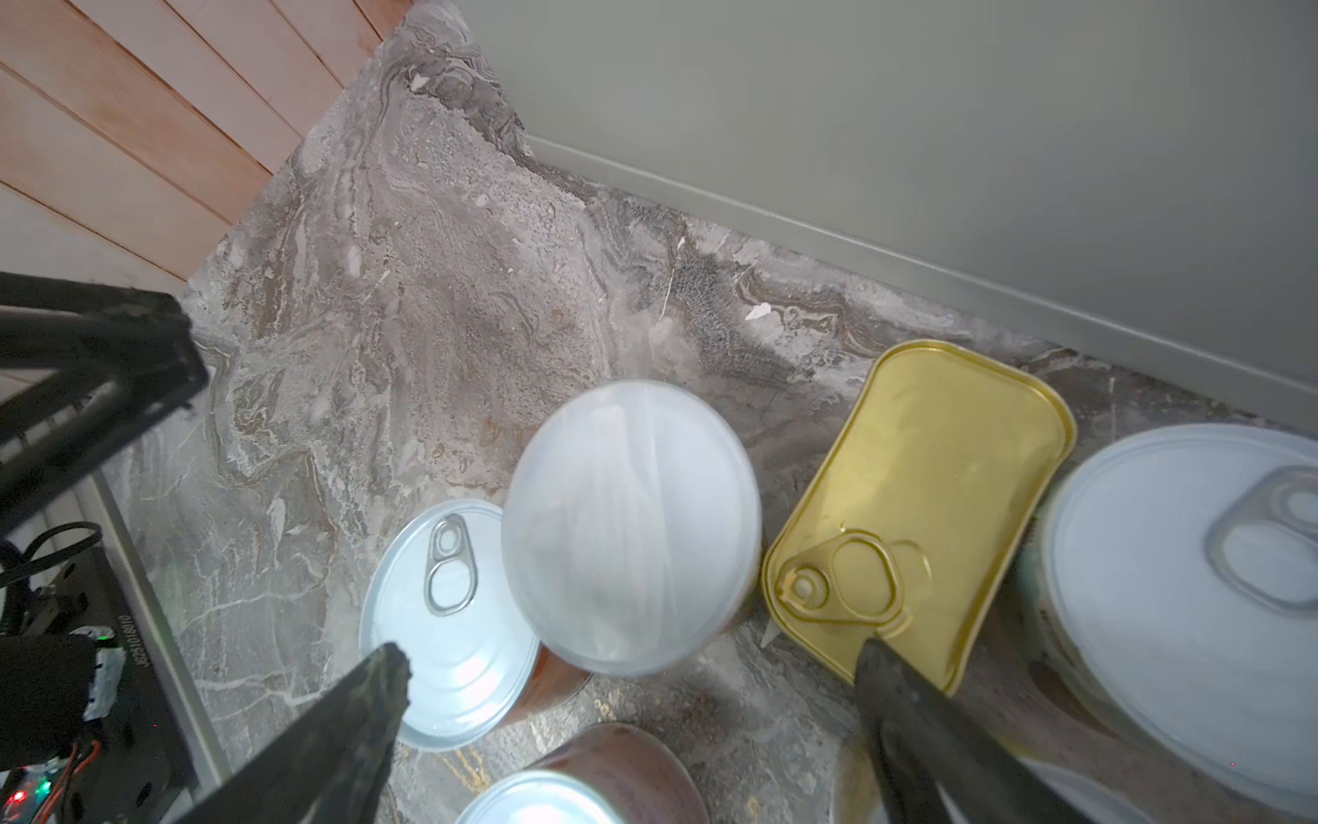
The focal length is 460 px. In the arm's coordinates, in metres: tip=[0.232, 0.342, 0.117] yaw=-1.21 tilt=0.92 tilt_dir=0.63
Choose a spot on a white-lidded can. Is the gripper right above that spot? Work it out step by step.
White-lidded can: pixel (627, 527)
Going straight down, the gripper lands at: (650, 657)
Gap right in the picture ≈ -0.006 m
Gap up in the picture ≈ 0.030 m
Picture right, in the arm's axes = (cos(yaw), sin(yaw)) = (cos(-1.21), sin(-1.21)) = (0.353, -0.936)
Picture up, in the arm's axes = (-sin(yaw), cos(yaw)) = (0.936, 0.353)
Move = gap right × picture right + gap up × picture up = -0.006 × (0.353, -0.936) + 0.030 × (0.936, 0.353) = (0.026, 0.016) m
Target = tip + move = (0.232, 0.342) + (0.026, 0.016) = (0.258, 0.358) m
Length of the move = √(0.026² + 0.016²) = 0.031 m
Lined up (within 0.02 m)? 0.031 ≥ 0.02, so no
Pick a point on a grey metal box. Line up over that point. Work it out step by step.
Grey metal box: pixel (927, 143)
Going straight down, the gripper lands at: (650, 657)
Gap right in the picture ≈ 0.094 m
Gap up in the picture ≈ 0.140 m
Picture right, in the arm's axes = (cos(yaw), sin(yaw)) = (cos(-1.21), sin(-1.21)) = (0.353, -0.936)
Picture up, in the arm's axes = (-sin(yaw), cos(yaw)) = (0.936, 0.353)
Move = gap right × picture right + gap up × picture up = 0.094 × (0.353, -0.936) + 0.140 × (0.936, 0.353) = (0.164, -0.039) m
Target = tip + move = (0.232, 0.342) + (0.164, -0.039) = (0.396, 0.303) m
Length of the move = √(0.164² + (-0.039)²) = 0.169 m
Lined up before the move (within 0.02 m)? 0.169 ≥ 0.02, so no
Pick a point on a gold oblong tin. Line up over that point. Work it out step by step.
Gold oblong tin: pixel (927, 491)
Going straight down, the gripper lands at: (650, 657)
Gap right in the picture ≈ 0.077 m
Gap up in the picture ≈ 0.040 m
Picture right, in the arm's axes = (cos(yaw), sin(yaw)) = (cos(-1.21), sin(-1.21)) = (0.353, -0.936)
Picture up, in the arm's axes = (-sin(yaw), cos(yaw)) = (0.936, 0.353)
Move = gap right × picture right + gap up × picture up = 0.077 × (0.353, -0.936) + 0.040 × (0.936, 0.353) = (0.065, -0.058) m
Target = tip + move = (0.232, 0.342) + (0.065, -0.058) = (0.297, 0.284) m
Length of the move = √(0.065² + (-0.058)²) = 0.087 m
Lined up before the move (within 0.02 m)? 0.087 ≥ 0.02, so no
